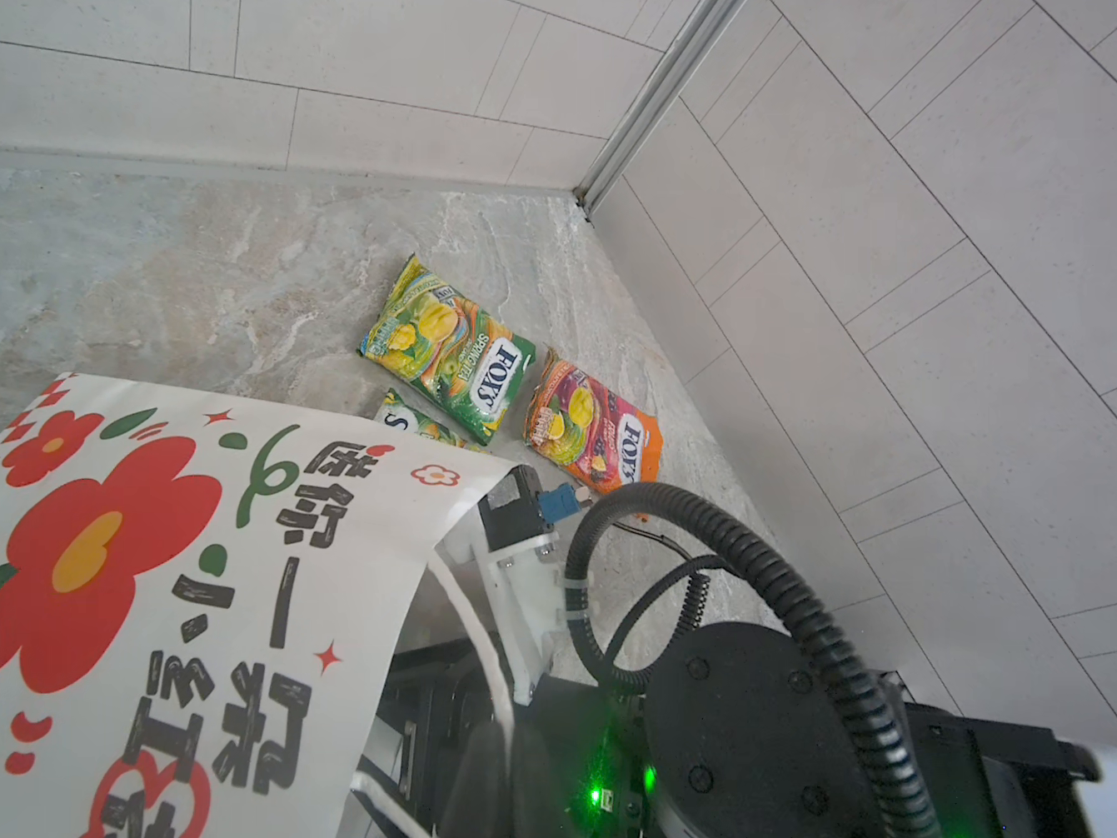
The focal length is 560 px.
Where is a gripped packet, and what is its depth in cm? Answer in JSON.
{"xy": [449, 349], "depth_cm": 54.4}
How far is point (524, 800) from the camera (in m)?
0.074
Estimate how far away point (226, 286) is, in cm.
48.3
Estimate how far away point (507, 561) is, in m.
0.266
